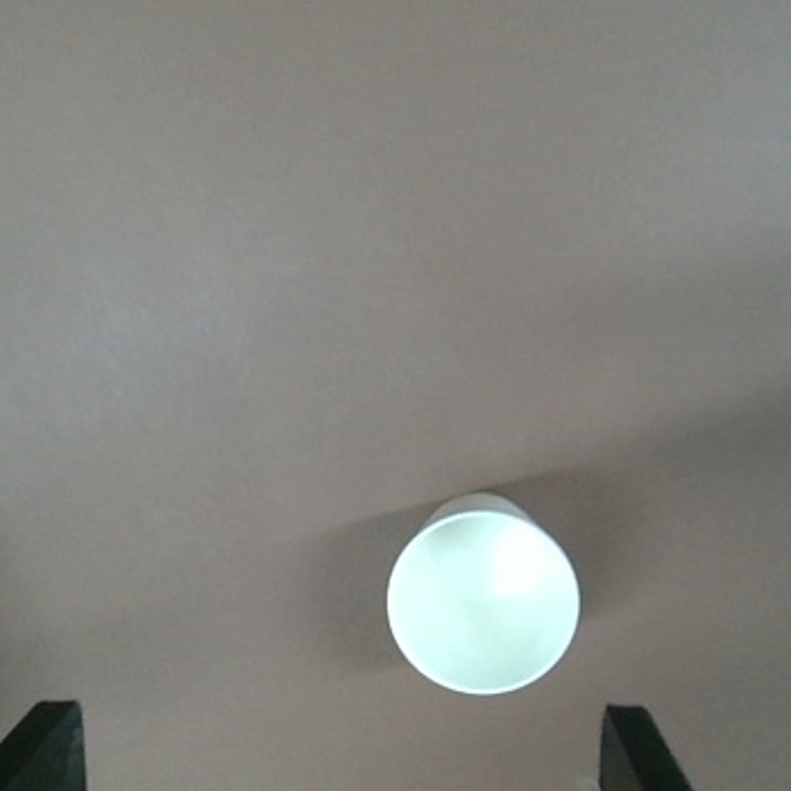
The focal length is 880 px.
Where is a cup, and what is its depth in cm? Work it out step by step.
Location: (472, 642)
Edge pixels: (413, 538), (552, 665)
Size in the image = sqrt((552 - 413)^2 + (665 - 538)^2) = 188 px
Real size ≈ 7.6 cm
Distance from the camera = focal length * real size / size in the image = 880 * 7.6 / 188 = 35.6 cm
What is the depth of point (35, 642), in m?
0.45
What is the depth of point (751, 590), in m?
0.43
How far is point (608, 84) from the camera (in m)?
0.41
